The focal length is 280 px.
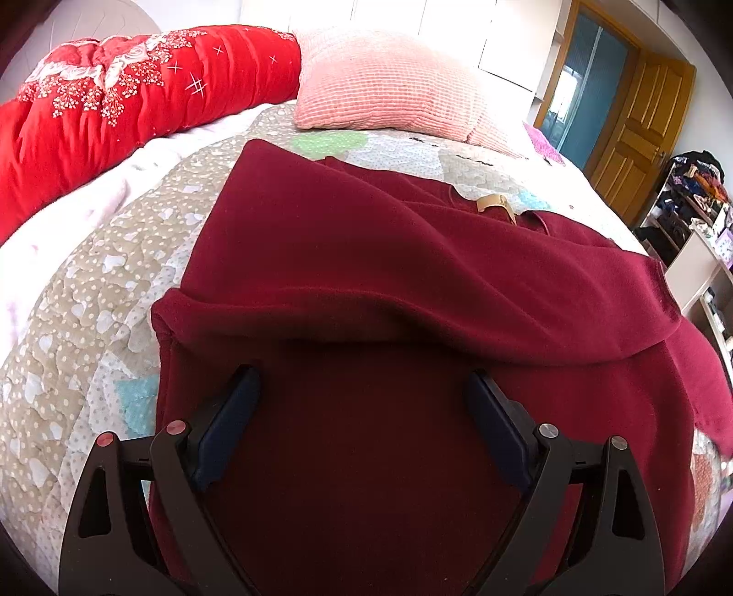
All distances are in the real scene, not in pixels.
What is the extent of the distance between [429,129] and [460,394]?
0.389 meters

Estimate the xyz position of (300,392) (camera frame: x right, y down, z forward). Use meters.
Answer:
(-0.024, 0.036, 0.103)

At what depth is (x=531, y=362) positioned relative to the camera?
0.380 ft

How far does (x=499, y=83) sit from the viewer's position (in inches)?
50.26

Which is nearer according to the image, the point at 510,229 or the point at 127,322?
the point at 127,322

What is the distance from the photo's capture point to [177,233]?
0.158 meters

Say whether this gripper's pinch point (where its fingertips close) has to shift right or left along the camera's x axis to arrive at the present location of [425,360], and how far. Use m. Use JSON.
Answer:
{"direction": "right", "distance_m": 0.027}

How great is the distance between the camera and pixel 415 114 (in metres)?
0.325

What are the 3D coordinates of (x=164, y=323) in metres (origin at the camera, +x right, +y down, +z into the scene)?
(-0.088, 0.011, 0.103)

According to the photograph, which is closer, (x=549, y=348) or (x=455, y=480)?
(x=455, y=480)

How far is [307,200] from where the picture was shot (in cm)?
13.7

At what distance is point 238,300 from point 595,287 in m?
0.213

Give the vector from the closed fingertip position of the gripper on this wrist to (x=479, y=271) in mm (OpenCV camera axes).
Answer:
(63, -50, 11)

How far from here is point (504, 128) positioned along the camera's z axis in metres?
0.355

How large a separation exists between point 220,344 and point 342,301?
2.13 inches

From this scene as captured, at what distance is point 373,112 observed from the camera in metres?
0.304

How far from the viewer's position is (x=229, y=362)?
0.105 meters

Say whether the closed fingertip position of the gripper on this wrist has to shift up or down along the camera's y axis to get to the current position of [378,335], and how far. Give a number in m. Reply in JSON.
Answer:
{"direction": "up", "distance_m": 0.020}

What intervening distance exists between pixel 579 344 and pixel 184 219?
0.870 feet

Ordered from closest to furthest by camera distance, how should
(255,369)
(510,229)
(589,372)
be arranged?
1. (255,369)
2. (589,372)
3. (510,229)

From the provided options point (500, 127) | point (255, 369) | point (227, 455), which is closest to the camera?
point (227, 455)

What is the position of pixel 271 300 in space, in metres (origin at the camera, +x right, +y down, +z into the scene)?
(-0.037, 0.000, 0.110)

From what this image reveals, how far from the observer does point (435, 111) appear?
324mm

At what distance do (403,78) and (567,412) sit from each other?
0.392m

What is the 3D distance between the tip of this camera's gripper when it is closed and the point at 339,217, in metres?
0.076

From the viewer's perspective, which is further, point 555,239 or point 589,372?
point 555,239

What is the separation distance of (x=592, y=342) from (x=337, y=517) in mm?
159
